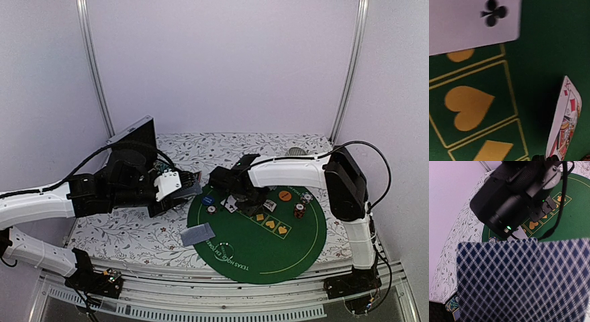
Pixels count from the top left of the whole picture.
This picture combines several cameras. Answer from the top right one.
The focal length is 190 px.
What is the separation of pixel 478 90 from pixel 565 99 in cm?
5.9

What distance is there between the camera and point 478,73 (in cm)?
10.9

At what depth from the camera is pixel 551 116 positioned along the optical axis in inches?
5.94

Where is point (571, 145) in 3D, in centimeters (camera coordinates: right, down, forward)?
(6.2, 6.8, 18.2)

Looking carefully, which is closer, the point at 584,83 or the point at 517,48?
the point at 517,48

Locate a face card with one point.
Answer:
(565, 119)

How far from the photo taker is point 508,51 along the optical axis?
0.113 meters

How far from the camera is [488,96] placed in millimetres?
118

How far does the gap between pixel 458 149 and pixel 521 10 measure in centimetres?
9.8

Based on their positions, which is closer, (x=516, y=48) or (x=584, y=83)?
(x=516, y=48)

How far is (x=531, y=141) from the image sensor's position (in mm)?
150

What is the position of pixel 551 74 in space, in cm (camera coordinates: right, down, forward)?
(3.0, -0.4, 13.5)

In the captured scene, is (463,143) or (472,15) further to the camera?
(463,143)

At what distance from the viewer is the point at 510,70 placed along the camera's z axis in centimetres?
11.8

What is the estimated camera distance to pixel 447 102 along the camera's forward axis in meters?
0.106

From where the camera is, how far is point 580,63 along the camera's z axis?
0.147 metres

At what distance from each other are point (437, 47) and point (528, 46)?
5.6cm

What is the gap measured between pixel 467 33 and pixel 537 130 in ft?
0.309
